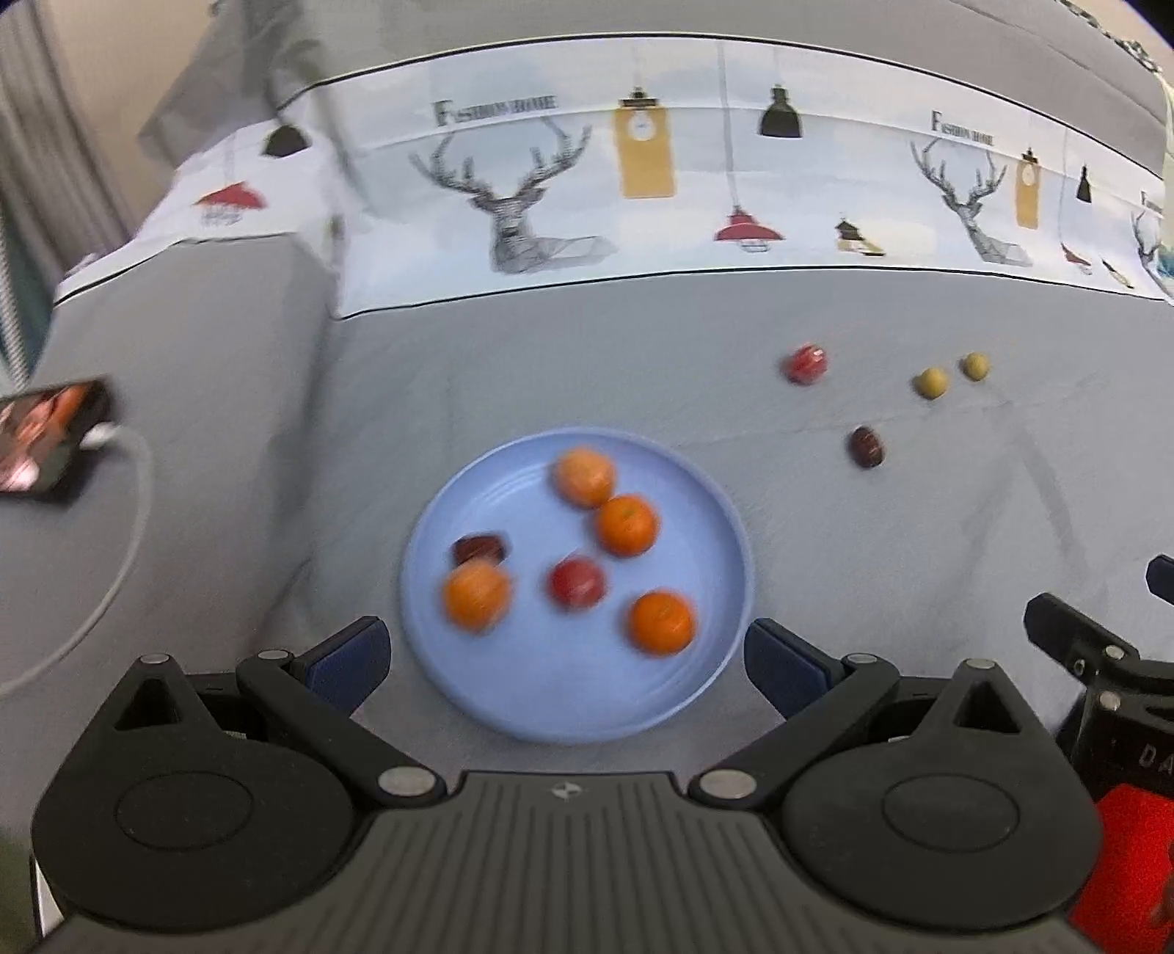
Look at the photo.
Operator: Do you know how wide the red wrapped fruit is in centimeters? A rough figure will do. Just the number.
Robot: 3
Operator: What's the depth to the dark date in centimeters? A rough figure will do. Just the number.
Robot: 31
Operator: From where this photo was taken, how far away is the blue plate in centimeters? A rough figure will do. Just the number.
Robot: 26
